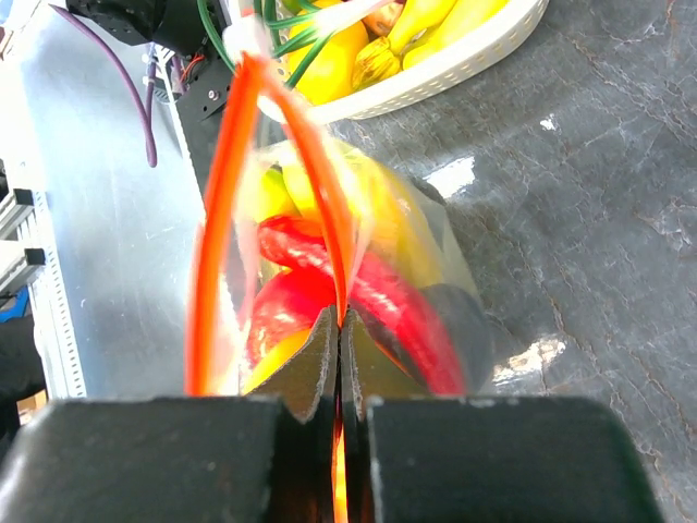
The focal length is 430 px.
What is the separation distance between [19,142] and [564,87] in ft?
2.837

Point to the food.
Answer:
[294,305]

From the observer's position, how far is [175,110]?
51.0 centimetres

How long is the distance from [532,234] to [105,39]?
0.626 meters

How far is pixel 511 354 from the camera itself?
313 mm

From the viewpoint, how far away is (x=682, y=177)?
0.844 feet

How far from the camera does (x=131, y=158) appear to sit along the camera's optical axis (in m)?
0.562

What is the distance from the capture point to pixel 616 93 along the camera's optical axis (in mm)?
274

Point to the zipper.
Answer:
(223,218)

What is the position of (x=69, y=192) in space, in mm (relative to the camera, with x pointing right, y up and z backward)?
(-429, 109, -652)

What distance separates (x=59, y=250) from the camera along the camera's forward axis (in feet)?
2.210

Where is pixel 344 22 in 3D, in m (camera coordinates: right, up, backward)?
(-0.001, 0.163, -0.287)

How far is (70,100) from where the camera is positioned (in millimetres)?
644

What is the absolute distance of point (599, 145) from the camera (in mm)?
280

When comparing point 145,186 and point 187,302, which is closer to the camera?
point 187,302

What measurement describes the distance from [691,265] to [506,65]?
0.593 feet

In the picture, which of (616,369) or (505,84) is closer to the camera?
(616,369)

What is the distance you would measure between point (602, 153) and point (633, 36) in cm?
7.4

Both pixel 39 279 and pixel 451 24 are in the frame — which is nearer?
pixel 451 24
